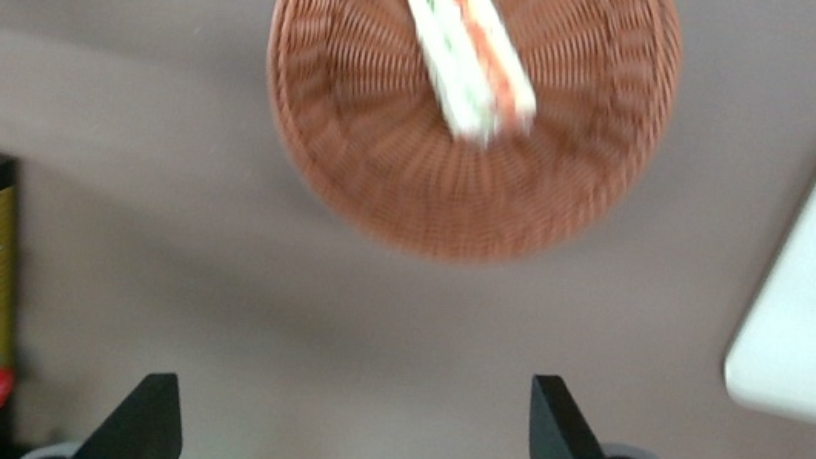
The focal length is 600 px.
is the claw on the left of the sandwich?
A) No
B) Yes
B)
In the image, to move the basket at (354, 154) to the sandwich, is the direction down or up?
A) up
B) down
A)
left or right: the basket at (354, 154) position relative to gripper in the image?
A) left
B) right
A)
